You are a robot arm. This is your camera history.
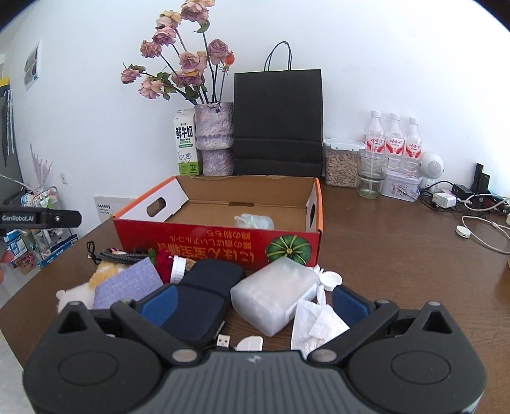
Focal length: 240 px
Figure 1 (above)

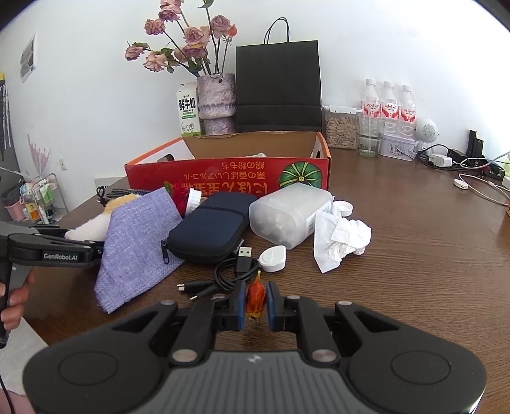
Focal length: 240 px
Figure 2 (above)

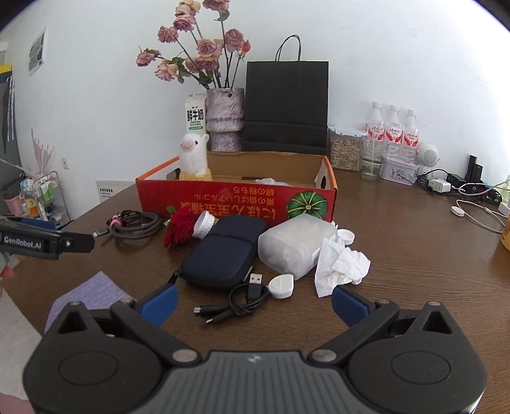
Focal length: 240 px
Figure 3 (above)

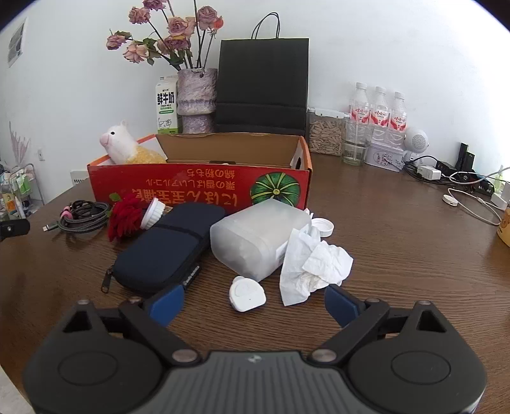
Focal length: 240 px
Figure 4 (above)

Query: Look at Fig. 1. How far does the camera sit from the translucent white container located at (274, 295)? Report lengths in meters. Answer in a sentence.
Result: The translucent white container located at (274, 295) has a depth from the camera of 0.235m.
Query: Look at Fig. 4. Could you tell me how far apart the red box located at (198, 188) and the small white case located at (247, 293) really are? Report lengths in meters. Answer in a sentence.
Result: Measured point to point, the red box located at (198, 188) and the small white case located at (247, 293) are 0.160m apart.
